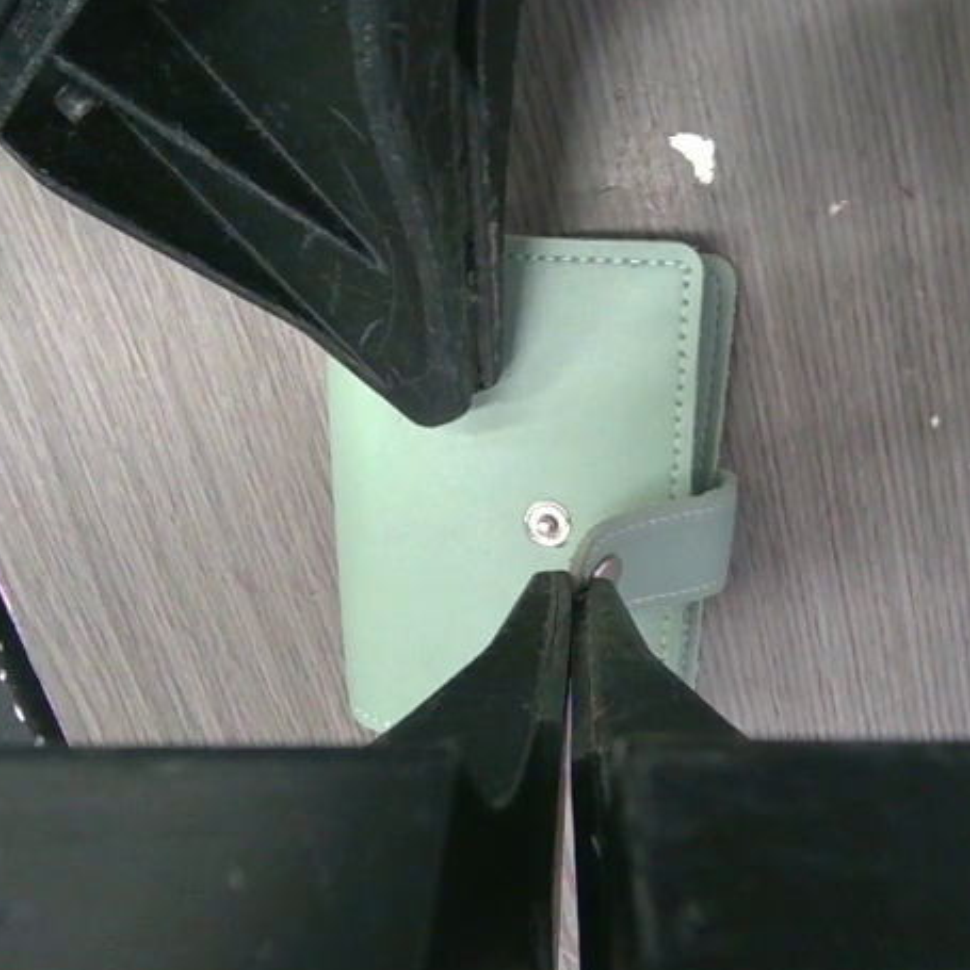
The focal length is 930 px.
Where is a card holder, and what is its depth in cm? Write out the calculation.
Location: (568, 478)
Opposite edges: (333, 482), (732, 482)
Size in pixels = 732 - 333 = 399 px
Actual size ≈ 7.9 cm
Distance = focal length × actual size / size in pixels = 930 × 7.9 / 399 = 18.4 cm
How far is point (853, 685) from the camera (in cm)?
19.7
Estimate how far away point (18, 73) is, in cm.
10.9
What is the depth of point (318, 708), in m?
0.225
